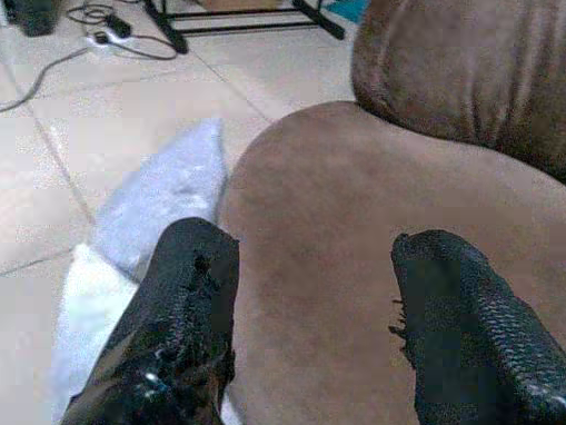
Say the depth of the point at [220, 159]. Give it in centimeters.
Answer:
55.7 centimeters
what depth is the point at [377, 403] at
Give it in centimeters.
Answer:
32.6 centimeters
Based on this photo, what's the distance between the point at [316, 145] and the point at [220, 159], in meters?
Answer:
0.119 meters
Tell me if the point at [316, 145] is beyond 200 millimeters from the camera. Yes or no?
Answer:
yes
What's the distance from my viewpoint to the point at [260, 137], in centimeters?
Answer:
59.2 centimeters
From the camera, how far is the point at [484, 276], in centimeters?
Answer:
7.4 centimeters
